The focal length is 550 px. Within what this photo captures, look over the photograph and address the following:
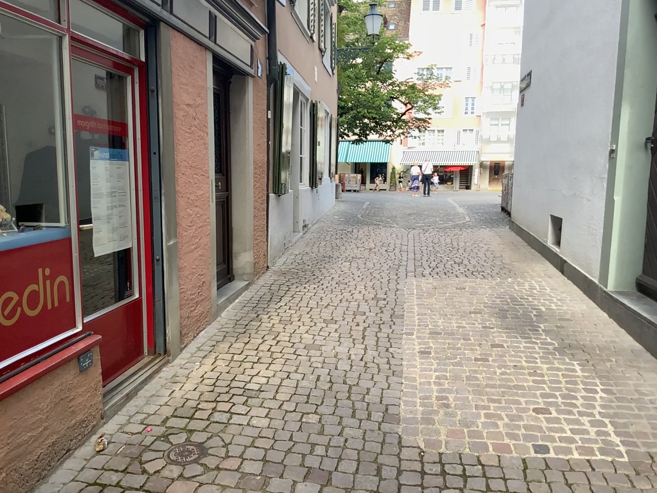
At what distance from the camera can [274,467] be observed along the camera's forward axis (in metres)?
2.43

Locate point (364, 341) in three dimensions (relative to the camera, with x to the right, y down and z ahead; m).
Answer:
(0.30, 0.70, 4.02)

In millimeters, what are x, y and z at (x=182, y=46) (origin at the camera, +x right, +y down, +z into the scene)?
(-941, -1339, 3648)

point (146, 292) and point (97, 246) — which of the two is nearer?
point (97, 246)

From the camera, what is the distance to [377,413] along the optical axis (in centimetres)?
297

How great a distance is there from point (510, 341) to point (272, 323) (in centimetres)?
182

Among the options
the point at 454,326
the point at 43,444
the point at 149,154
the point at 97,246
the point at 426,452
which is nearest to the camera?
the point at 43,444

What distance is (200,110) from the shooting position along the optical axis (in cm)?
391

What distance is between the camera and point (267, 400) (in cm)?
307

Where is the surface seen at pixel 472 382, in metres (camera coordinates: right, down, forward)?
(0.91, 0.83, 3.33)

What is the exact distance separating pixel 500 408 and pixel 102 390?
213 centimetres

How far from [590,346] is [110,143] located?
346cm

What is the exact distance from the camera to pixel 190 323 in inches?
154

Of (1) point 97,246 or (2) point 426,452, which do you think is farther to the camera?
(1) point 97,246

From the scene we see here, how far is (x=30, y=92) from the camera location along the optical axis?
3.45 meters

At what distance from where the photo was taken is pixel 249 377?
3.37 metres

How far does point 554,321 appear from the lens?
448cm

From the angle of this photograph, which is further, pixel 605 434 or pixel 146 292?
pixel 146 292

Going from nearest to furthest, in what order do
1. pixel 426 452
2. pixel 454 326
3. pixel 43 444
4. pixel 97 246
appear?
pixel 43 444
pixel 426 452
pixel 97 246
pixel 454 326

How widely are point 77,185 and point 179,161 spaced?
3.43ft

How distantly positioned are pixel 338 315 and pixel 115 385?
1993mm

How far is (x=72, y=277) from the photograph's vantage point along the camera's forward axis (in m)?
2.68

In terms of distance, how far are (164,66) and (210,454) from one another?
2311 mm
